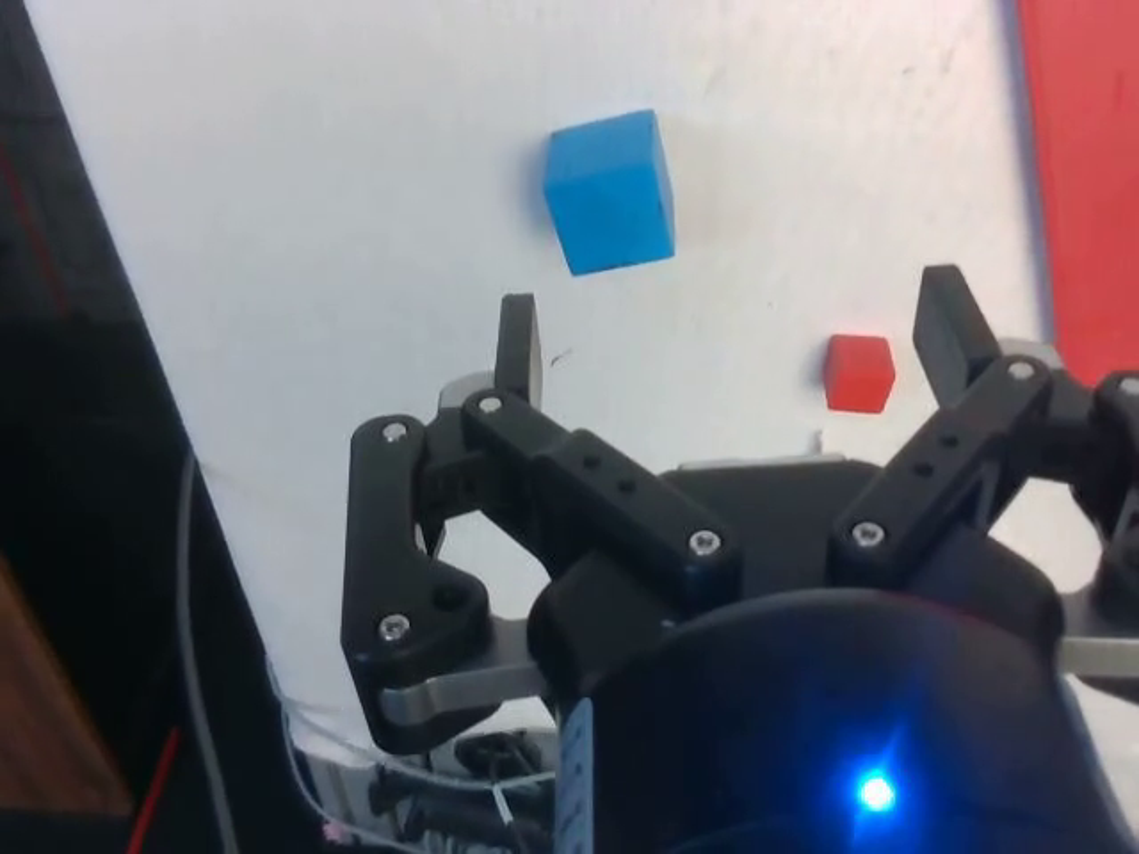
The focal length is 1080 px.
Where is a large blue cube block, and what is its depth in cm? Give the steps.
Location: (607, 187)
Opposite edges: (594, 122), (622, 265)
Apparent size = √((622 − 594)² + (265 − 122)²) = 146 px
Physical size ≈ 6.6 cm
Depth = focal length × physical size / apparent size = 1080 × 6.6 / 146 = 48.8 cm
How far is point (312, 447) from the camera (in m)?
0.656
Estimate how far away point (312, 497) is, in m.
0.687
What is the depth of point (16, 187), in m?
1.392
